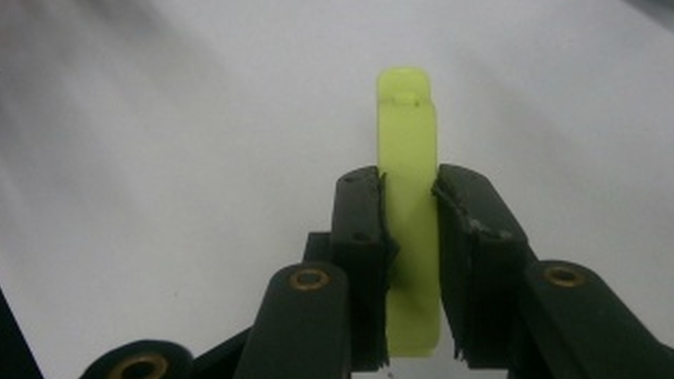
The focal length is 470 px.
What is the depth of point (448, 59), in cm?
15.6
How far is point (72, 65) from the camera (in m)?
0.217
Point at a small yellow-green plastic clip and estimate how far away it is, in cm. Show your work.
Position in the image: (408, 130)
Edge pixels: (405, 67), (410, 356)
Size in pixels = √((410 - 405)² + (356 - 67)²) = 289 px
Actual size ≈ 5.9 cm
Distance from the camera = focal length × actual size / size in pixels = 470 × 5.9 / 289 = 9.6 cm
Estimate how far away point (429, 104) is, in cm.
9.5
